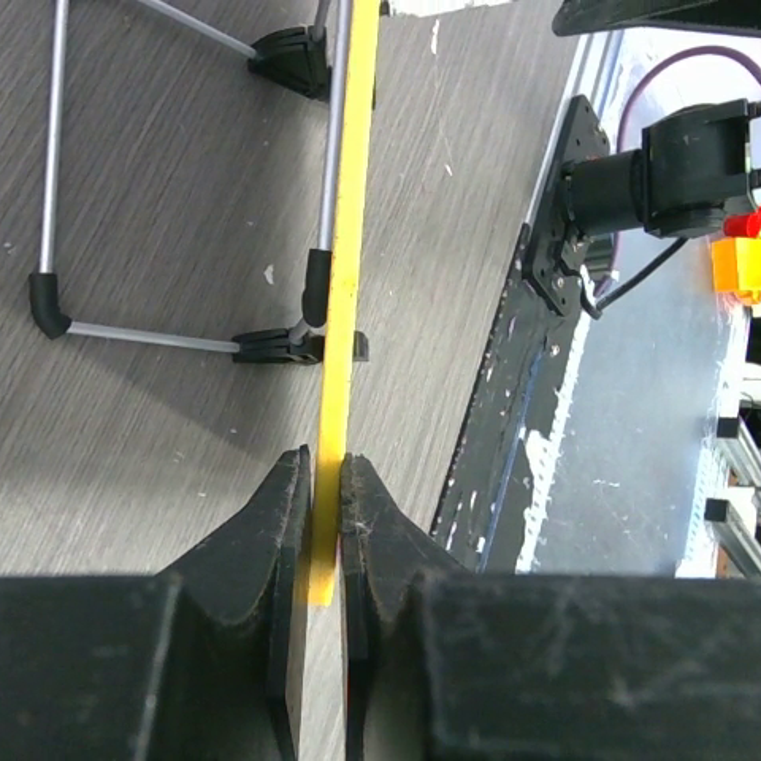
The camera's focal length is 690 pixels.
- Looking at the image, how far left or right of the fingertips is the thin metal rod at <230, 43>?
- 4.7cm to the left
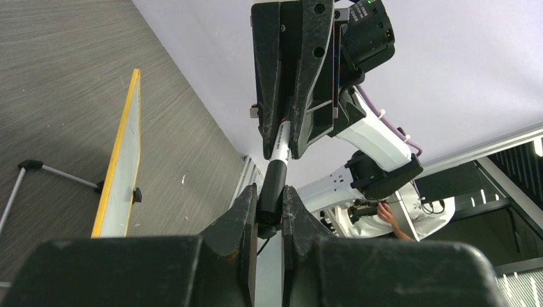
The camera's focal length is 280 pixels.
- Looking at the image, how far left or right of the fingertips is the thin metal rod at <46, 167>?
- 30.8cm to the left
